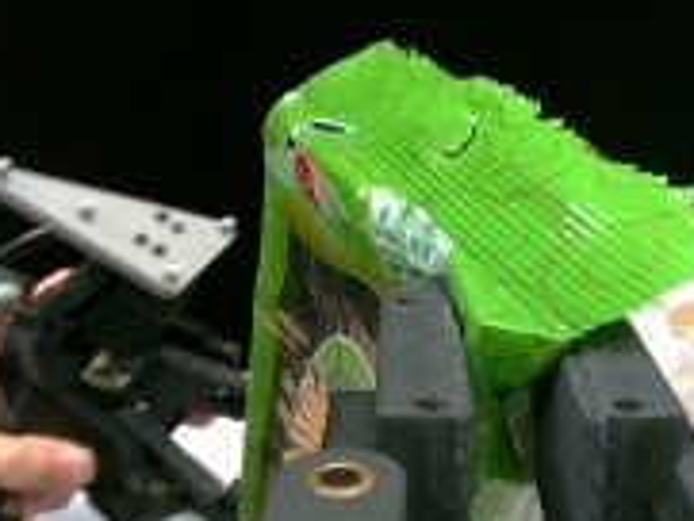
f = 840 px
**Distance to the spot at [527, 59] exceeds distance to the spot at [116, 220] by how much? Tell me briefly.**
1.14 meters more distance.

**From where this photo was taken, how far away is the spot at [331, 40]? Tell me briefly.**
Maybe 1.31 meters.

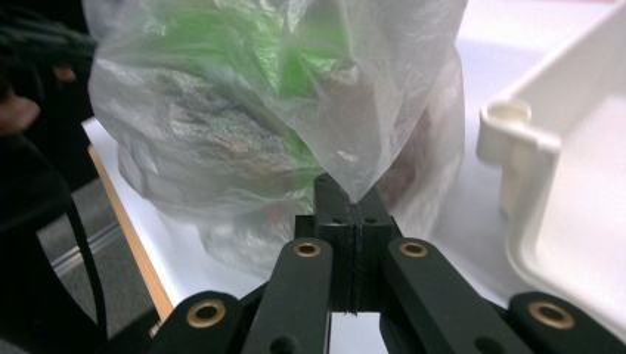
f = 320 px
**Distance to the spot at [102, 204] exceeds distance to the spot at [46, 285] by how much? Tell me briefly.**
1.02 meters more distance.

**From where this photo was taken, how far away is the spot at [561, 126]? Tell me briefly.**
Maybe 0.20 meters.

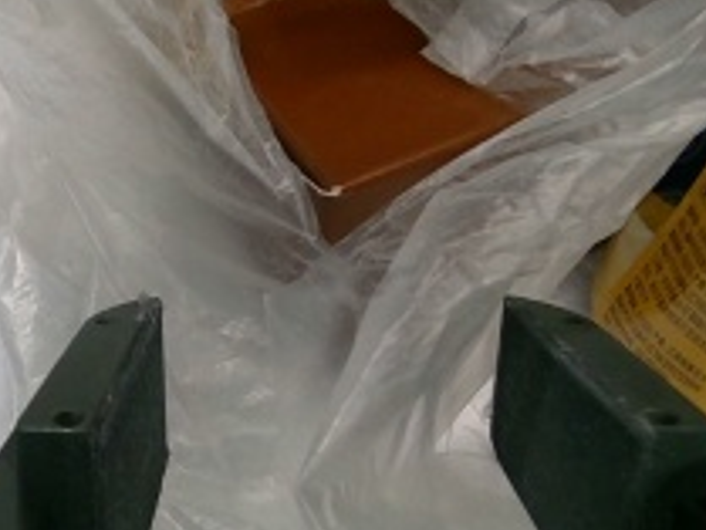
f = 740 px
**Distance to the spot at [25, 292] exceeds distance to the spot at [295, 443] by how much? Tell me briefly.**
0.03 meters more distance.

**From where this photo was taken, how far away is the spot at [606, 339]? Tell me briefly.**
Maybe 0.09 meters.

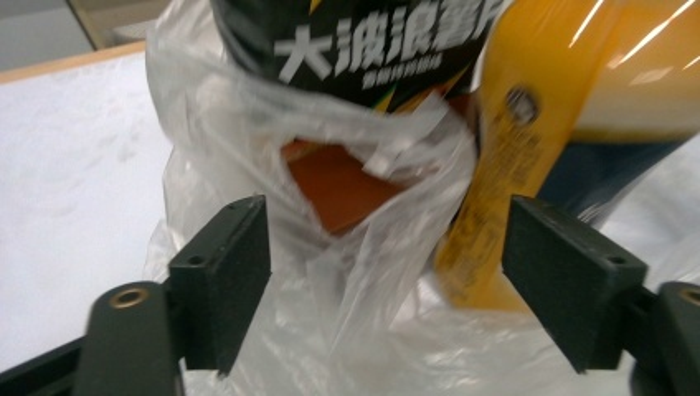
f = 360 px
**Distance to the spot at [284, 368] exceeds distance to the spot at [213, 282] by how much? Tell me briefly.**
0.09 meters more distance.

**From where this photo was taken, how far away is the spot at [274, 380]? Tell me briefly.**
Maybe 0.15 meters.

